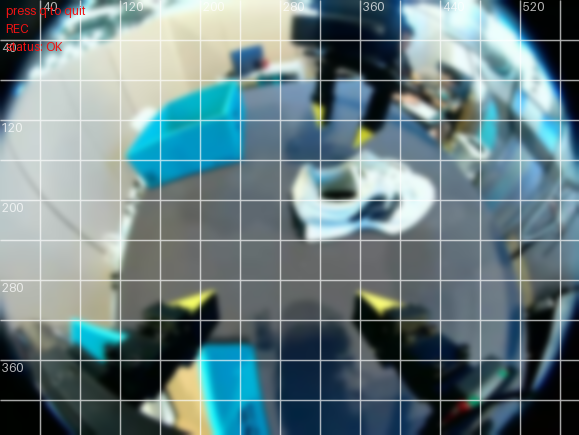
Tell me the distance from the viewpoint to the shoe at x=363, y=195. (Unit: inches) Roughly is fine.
approximately 10 inches

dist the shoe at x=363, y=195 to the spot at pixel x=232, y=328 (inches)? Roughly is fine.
approximately 11 inches

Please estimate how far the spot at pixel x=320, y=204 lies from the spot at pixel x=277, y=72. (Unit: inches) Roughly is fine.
approximately 67 inches

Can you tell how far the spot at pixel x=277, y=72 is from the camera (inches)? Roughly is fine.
approximately 53 inches

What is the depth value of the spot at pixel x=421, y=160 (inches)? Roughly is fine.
approximately 16 inches

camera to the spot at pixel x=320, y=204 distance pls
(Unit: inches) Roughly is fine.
approximately 10 inches

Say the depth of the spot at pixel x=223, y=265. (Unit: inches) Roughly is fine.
approximately 12 inches

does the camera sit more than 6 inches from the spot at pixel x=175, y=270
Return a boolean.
true

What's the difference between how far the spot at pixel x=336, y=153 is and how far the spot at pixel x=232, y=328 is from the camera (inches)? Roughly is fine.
approximately 8 inches

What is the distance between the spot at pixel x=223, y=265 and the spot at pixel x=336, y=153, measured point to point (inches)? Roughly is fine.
approximately 14 inches

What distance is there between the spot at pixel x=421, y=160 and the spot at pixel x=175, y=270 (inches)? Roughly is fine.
approximately 25 inches

